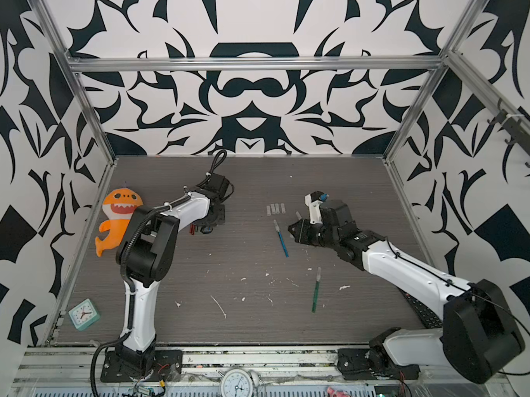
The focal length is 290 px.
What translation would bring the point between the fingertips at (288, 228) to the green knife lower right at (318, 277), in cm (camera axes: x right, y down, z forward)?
9.7, 15.0, 2.6
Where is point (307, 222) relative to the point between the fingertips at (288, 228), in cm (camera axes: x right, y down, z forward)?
3.4, -3.0, -9.7
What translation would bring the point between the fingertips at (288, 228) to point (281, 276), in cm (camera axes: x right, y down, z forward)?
-1.4, 15.2, 3.9
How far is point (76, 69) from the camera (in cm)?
94.3
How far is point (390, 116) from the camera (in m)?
1.14
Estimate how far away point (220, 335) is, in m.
0.81
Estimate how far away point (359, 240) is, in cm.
63.3
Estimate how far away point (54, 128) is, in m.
0.91
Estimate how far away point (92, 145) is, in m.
1.15
